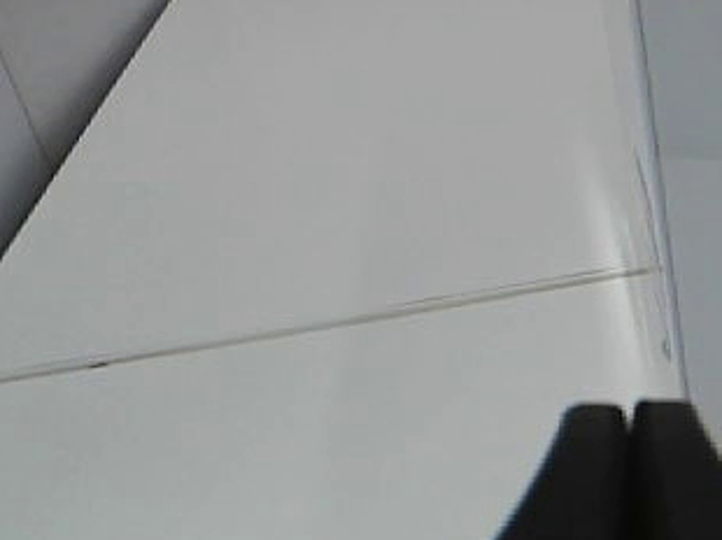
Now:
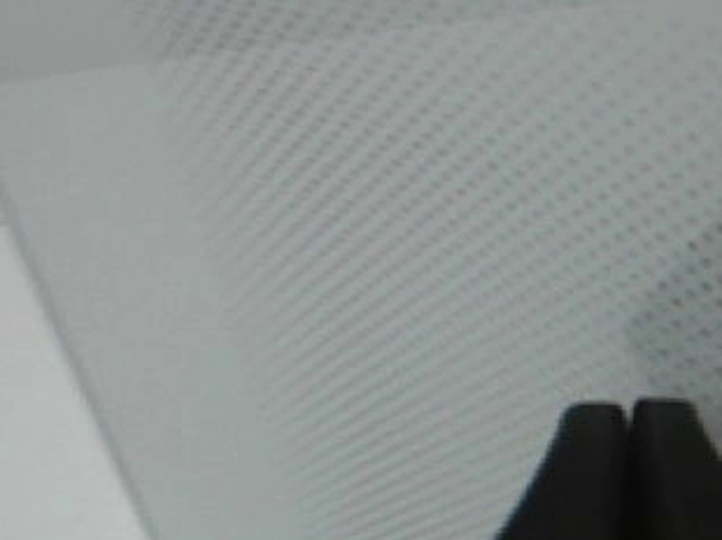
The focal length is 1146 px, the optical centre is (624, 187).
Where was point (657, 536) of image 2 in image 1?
on the gripper
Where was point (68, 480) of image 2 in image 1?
hidden
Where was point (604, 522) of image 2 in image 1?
on the gripper
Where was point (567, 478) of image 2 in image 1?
on the gripper
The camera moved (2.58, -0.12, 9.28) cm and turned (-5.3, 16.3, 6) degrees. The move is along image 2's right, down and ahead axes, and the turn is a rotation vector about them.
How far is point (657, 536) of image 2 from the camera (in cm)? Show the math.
In image 1: it moves with the camera, so can't triangulate
Estimated depth ≈ 9.1 cm
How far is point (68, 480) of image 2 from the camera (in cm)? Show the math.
In image 1: hidden, so can't triangulate
Estimated depth ≈ 32.4 cm
